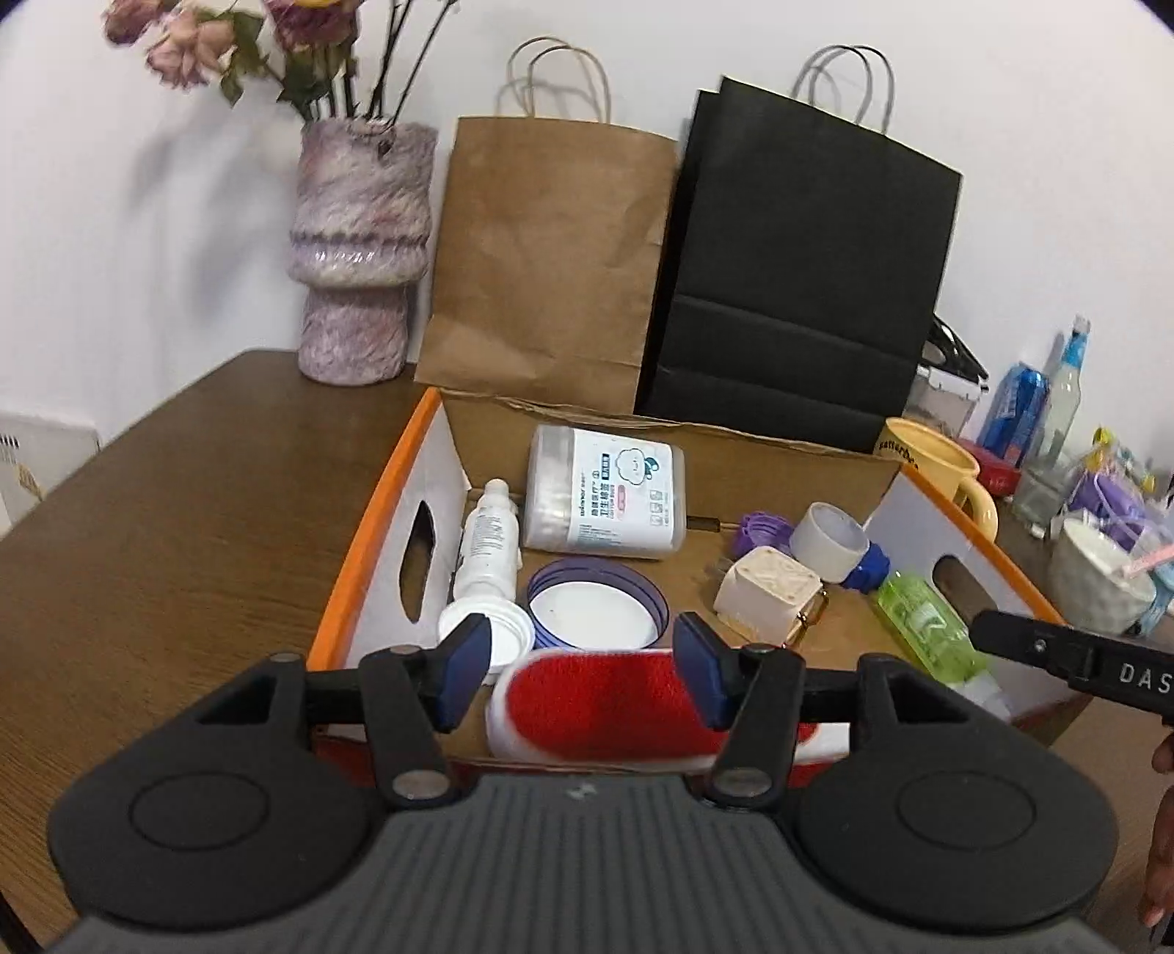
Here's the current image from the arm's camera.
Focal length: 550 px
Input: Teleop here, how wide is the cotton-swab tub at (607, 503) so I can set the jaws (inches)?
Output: About 3.4in.
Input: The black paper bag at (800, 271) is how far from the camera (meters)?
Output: About 0.419m.
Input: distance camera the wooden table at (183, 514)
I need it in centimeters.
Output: About 26.5cm.
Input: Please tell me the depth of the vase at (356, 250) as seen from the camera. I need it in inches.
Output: About 15.6in.
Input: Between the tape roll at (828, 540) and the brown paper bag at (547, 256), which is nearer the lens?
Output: The tape roll.
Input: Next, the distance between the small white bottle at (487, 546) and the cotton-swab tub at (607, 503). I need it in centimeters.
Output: About 6.7cm.
